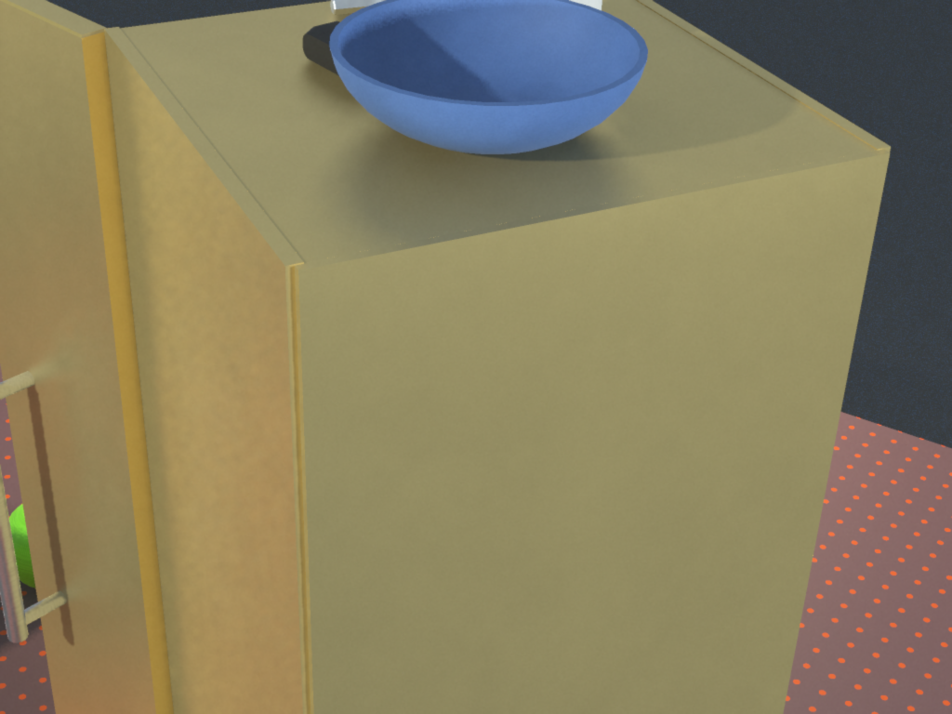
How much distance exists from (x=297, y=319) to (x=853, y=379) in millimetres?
2381

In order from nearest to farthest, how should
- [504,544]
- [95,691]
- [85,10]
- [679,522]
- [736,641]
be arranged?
[504,544]
[679,522]
[736,641]
[95,691]
[85,10]

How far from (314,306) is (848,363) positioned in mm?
234

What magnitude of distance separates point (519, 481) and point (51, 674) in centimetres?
47.7

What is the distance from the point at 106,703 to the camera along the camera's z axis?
0.882 m

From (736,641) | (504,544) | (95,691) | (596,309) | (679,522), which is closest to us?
(596,309)

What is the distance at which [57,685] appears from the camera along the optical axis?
0.926 meters

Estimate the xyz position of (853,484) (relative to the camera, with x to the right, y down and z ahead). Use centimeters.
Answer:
(32.5, 11.0, 132.8)

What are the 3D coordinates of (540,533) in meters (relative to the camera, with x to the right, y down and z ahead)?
(0.024, 0.066, 0.579)

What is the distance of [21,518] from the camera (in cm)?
115.2

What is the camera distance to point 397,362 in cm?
50.8

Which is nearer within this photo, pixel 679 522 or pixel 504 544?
pixel 504 544

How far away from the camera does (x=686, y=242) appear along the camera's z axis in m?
0.538

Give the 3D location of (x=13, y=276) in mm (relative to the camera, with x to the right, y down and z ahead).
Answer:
(-228, -40, 760)

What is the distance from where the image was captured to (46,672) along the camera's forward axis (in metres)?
1.107

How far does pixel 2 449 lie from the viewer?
133.2 cm

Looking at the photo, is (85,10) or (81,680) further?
(85,10)

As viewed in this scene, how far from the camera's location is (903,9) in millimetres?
4417

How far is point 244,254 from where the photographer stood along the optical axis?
0.515 metres

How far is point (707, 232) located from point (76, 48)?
27.8cm

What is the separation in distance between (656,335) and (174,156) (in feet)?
0.625

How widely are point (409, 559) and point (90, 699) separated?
41.5 centimetres
